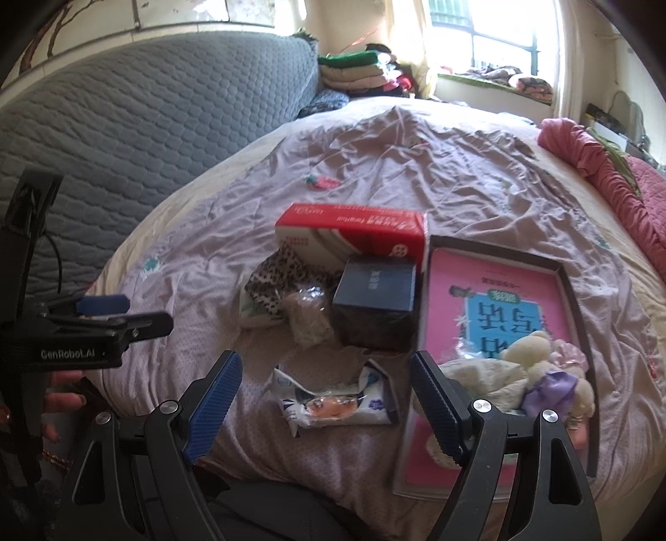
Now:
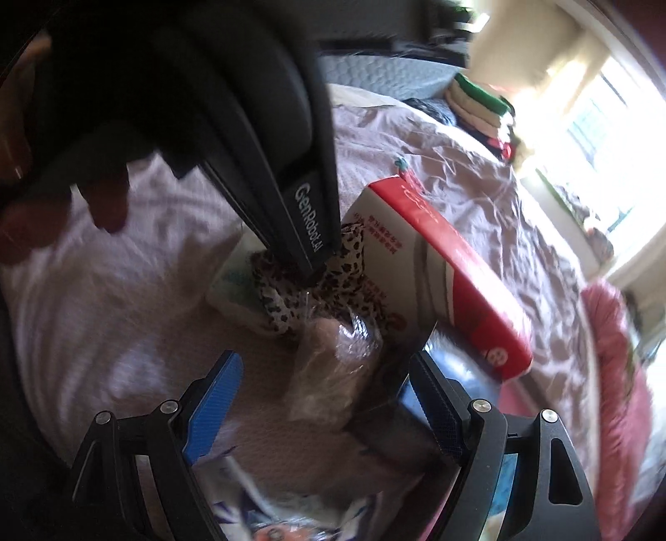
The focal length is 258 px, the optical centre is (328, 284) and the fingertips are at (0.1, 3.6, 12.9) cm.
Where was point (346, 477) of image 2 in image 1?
[355, 367]
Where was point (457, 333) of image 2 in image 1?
[366, 256]
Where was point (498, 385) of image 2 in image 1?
[414, 264]
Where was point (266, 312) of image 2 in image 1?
[267, 310]
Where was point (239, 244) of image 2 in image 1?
[241, 292]
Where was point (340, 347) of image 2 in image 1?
[301, 302]
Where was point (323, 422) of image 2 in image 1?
[323, 343]
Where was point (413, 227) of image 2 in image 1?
[305, 227]
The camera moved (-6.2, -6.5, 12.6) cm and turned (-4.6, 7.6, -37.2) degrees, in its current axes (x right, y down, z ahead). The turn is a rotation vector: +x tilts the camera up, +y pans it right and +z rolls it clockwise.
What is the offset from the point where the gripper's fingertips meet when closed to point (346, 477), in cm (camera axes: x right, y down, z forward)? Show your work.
In image 1: (355, 367)
Lens distortion: too large to triangulate
Depth: about 13.1 cm
Right of the camera: about 1.2 cm
Down from the camera: about 12.3 cm
From the fingertips = (right, down, depth) - fingertips = (1.2, 12.3, 13.1) - (0.1, 3.6, 12.9) = (1.1, 8.7, 0.2) cm
Between the fingers? no
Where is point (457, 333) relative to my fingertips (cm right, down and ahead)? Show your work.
In image 1: (366, 256)
Lens distortion: too large to triangulate
Depth: about 15.4 cm
Right of the camera: about 8.6 cm
Down from the camera: about 3.2 cm
From the fingertips = (right, down, depth) - fingertips = (8.6, 3.2, 15.4) - (0.1, 3.6, 12.9) = (8.5, -0.4, 2.5) cm
Between the fingers? no
